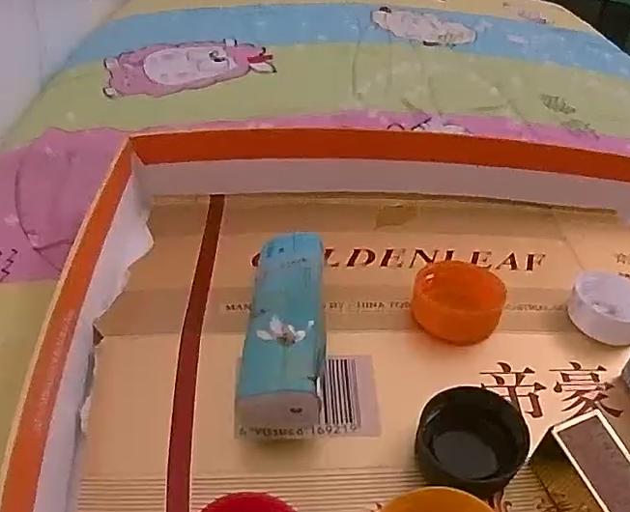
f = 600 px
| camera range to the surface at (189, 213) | 0.246 m. |
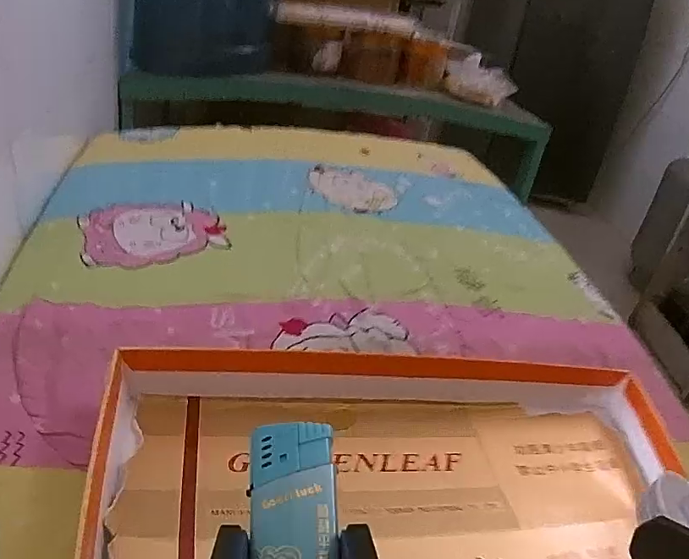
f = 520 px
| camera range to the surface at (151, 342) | 0.284 m. |
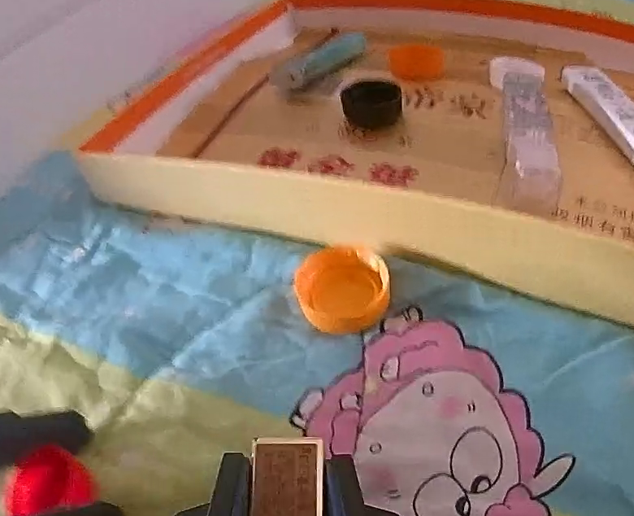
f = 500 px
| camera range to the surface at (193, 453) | 0.138 m. |
